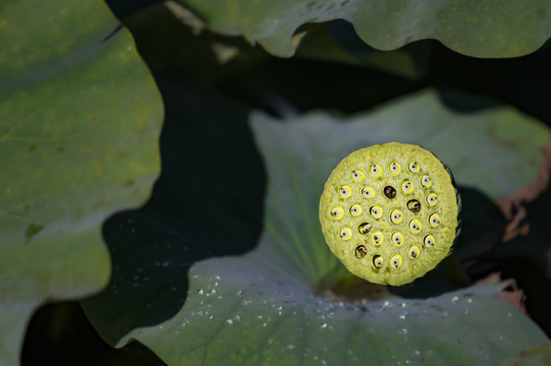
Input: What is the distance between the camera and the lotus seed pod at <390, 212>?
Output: 24.2 inches.
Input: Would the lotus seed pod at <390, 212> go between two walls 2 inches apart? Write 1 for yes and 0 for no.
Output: 0
